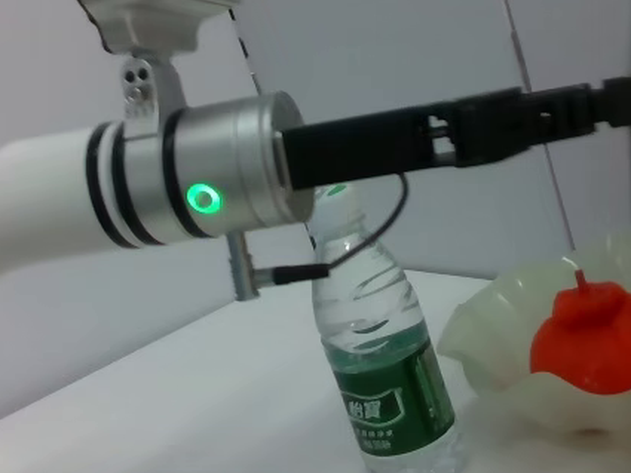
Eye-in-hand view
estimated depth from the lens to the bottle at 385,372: 48.9 centimeters
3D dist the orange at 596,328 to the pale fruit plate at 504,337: 9.7 centimeters
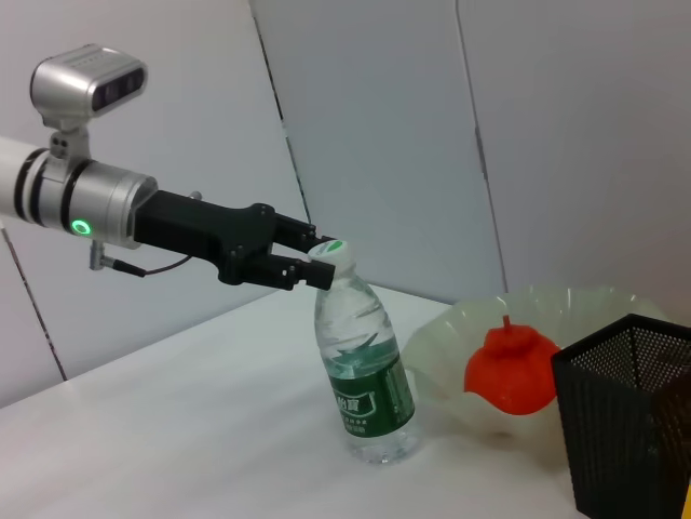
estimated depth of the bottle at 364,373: 49.4 centimeters
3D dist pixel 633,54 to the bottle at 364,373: 31.6 centimeters
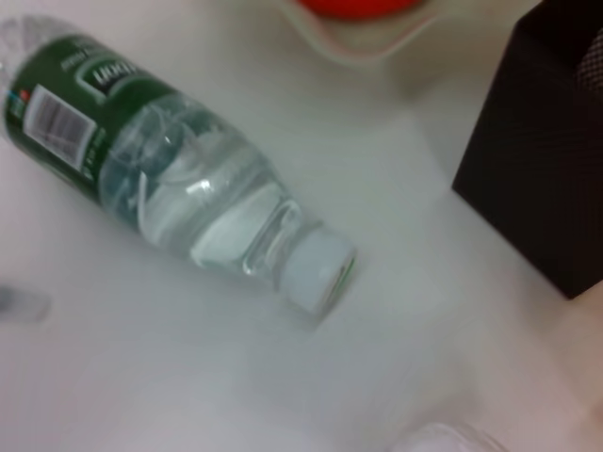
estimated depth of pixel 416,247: 25.8 centimeters
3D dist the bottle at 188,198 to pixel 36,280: 10.1 centimeters
